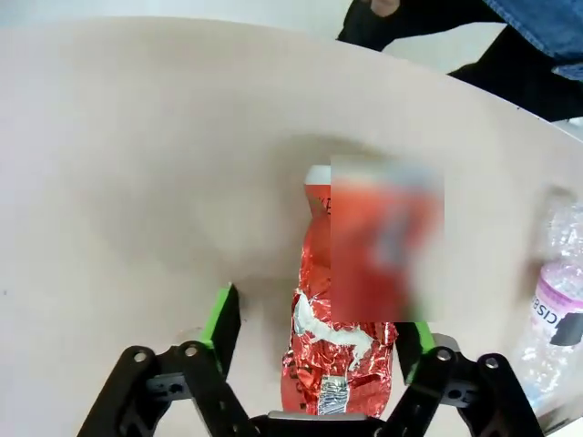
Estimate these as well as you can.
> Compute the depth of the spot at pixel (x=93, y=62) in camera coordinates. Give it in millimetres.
113 mm
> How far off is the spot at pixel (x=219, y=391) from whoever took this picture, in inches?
3.1 in
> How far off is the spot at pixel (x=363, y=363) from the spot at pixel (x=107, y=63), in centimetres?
16.0 cm
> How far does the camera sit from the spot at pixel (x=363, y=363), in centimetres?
11.4 cm
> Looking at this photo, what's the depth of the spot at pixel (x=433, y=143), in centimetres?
14.2 cm
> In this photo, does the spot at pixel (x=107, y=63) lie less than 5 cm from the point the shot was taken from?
no
